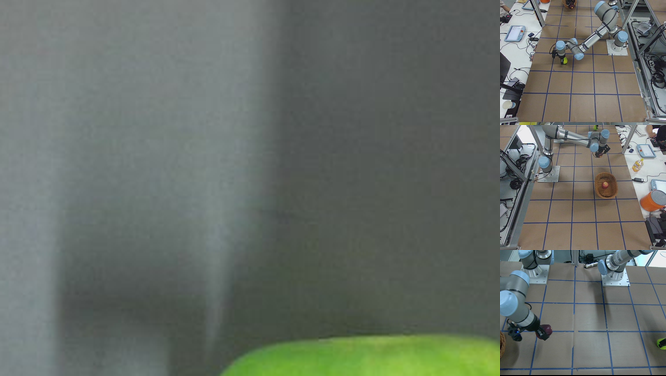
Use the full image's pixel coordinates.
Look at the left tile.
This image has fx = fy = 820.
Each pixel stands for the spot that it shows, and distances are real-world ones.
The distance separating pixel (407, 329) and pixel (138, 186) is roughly 6.8cm.
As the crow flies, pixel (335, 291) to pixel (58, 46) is 8.0cm.
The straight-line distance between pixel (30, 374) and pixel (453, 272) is 9.6cm.
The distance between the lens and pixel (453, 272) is 18.0cm.
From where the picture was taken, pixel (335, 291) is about 18.2cm away.
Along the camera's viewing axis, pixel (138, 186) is 18.1cm out.
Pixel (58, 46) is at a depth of 17.9cm.
